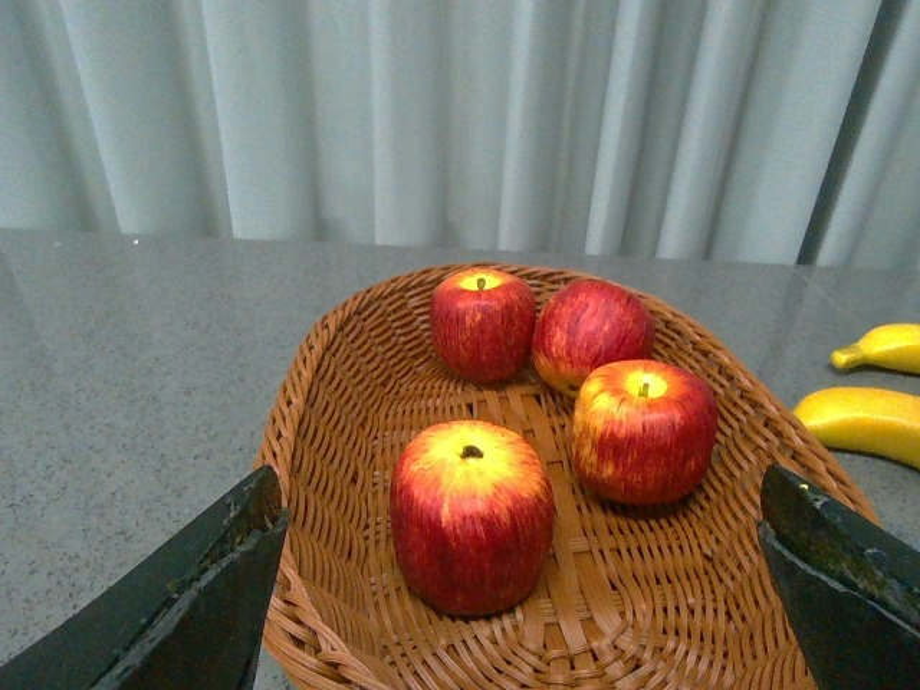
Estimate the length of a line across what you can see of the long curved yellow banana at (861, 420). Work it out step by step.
Real size ≈ 4.1 cm
Endpoints: (854, 450), (869, 387)
Size in pixels = √((869 - 854)² + (450 - 387)²) = 65 px
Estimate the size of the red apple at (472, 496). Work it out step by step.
Real size ≈ 7.7 cm
Endpoints: (472, 420), (472, 614)
Size in pixels = 614 - 420 = 194 px
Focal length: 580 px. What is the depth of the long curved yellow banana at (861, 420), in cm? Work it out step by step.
Depth = focal length · real size / size in pixels = 580 · 4.1 / 65 = 36.6 cm
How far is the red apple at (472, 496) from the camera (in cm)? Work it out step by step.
Depth = focal length · real size / size in pixels = 580 · 7.7 / 194 = 23.0 cm
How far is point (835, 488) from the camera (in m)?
0.224
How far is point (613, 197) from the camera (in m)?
0.630
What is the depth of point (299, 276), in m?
0.571
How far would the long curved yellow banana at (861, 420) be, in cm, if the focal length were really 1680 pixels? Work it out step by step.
Depth = focal length · real size / size in pixels = 1680 · 4.1 / 65 = 106.0 cm
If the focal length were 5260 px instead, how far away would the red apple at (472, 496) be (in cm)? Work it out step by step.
Depth = focal length · real size / size in pixels = 5260 · 7.7 / 194 = 208.8 cm
